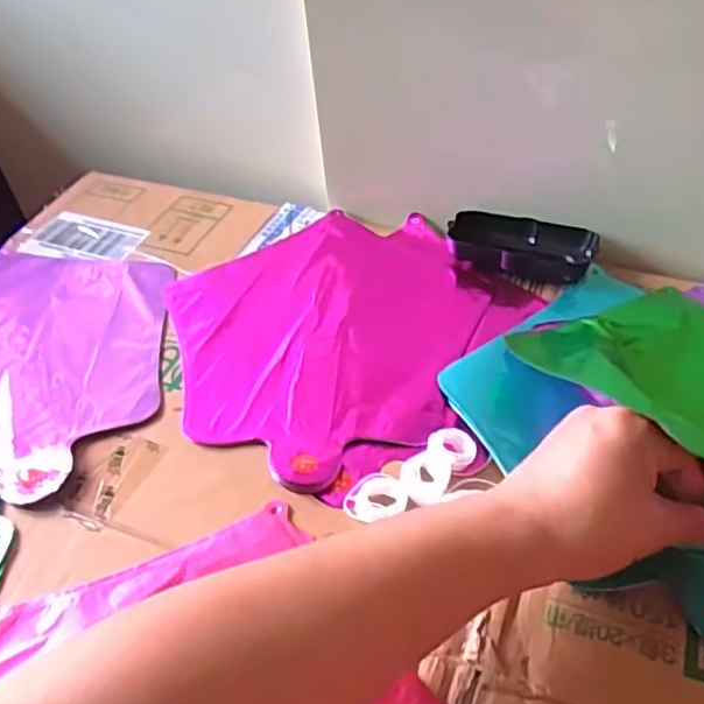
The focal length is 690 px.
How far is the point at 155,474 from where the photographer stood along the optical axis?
42.7cm

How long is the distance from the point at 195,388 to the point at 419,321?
0.168 m

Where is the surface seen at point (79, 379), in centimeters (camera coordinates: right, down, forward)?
(-18.8, 1.9, 48.0)

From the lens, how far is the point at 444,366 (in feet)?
1.554

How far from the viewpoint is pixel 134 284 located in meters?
0.559

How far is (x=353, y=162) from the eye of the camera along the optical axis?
66.6 cm

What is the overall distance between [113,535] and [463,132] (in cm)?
52.3

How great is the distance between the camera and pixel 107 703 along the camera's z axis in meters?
0.198

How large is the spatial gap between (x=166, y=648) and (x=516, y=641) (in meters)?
0.195

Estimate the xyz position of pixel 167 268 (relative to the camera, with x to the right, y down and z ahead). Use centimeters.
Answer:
(-15.3, -6.9, 57.5)

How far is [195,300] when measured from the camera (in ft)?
1.765

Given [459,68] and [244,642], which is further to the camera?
[459,68]

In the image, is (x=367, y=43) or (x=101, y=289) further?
(x=367, y=43)

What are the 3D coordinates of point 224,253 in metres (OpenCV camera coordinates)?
(-0.107, -0.083, 0.583)

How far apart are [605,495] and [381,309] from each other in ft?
0.828

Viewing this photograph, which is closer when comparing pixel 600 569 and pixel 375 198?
pixel 600 569

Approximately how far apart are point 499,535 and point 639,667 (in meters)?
0.112

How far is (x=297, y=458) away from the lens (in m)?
0.417

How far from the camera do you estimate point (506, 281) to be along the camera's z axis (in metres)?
0.532

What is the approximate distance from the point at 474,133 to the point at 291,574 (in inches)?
22.94

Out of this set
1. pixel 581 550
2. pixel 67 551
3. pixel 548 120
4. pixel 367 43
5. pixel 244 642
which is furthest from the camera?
pixel 548 120

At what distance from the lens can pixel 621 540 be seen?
12.22 inches

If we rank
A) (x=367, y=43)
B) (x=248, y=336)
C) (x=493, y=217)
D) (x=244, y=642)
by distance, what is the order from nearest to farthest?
(x=244, y=642), (x=248, y=336), (x=493, y=217), (x=367, y=43)
